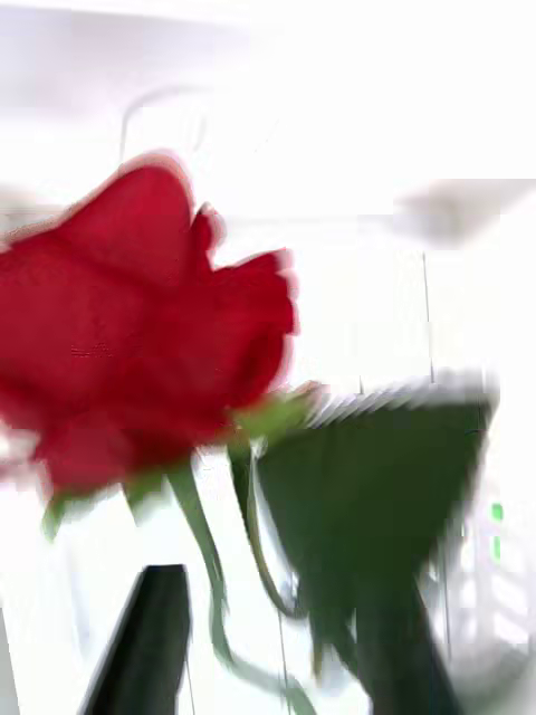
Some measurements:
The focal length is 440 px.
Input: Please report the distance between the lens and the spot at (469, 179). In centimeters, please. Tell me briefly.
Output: Somewhere near 20.5 cm.
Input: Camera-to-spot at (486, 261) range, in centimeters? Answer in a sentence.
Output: The spot at (486, 261) sits about 23.2 cm away.
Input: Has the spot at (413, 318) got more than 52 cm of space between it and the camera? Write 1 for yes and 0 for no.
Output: 0
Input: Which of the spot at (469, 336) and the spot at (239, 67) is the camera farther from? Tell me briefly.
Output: The spot at (469, 336), I'd say.
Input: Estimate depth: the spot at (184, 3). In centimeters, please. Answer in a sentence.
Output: It's about 9.7 cm away.
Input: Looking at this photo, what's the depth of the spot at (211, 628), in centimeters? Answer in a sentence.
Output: Its depth is about 22.6 cm.
